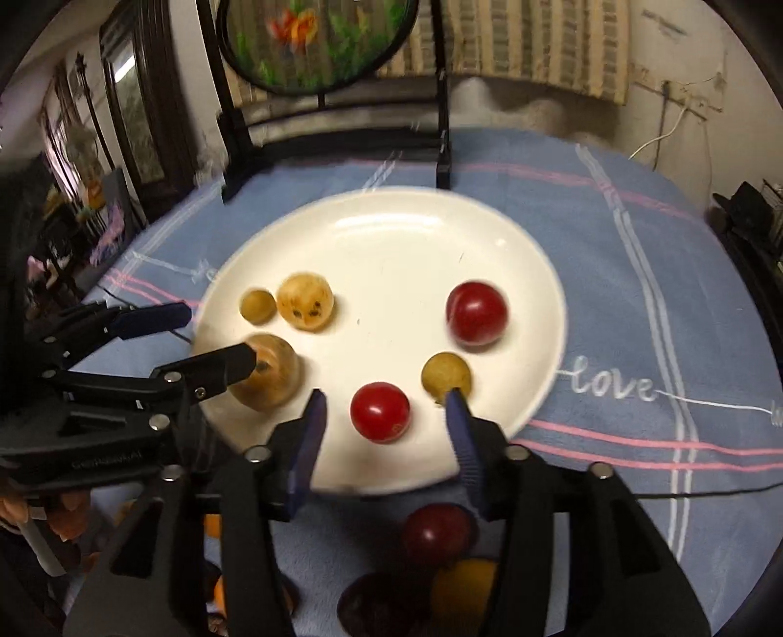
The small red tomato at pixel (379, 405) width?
29 mm

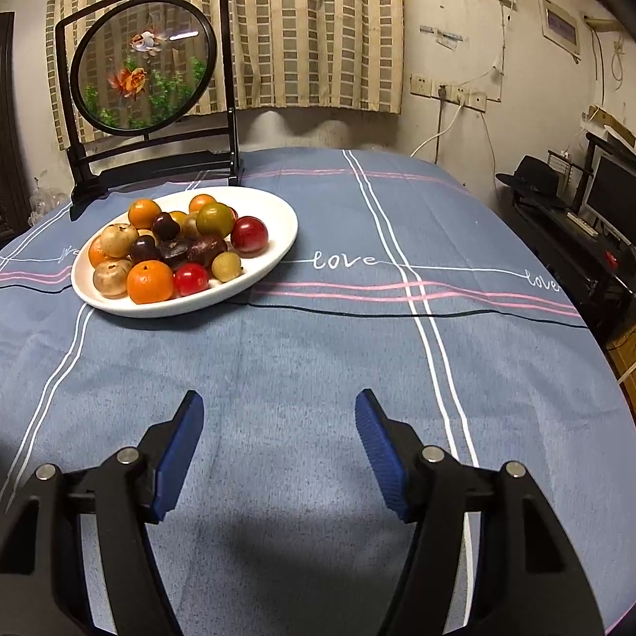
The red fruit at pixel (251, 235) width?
36 mm

